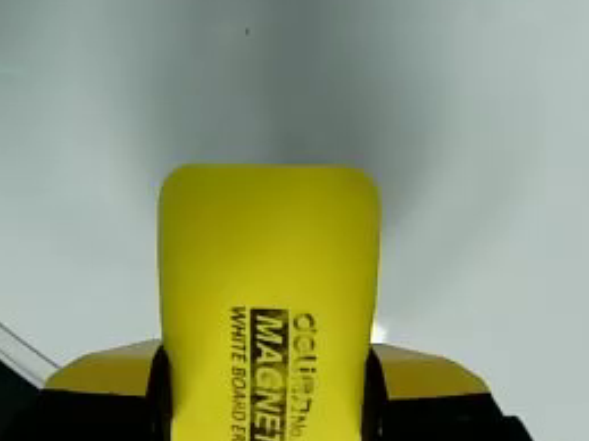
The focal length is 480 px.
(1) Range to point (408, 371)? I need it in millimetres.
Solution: 93 mm
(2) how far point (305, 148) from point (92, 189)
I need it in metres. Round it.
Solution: 0.08 m
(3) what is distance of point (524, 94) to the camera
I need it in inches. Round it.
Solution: 7 in
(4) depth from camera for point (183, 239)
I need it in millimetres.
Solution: 94 mm
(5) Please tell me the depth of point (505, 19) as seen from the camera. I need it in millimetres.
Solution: 163 mm
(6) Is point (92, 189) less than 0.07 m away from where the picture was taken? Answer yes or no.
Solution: no
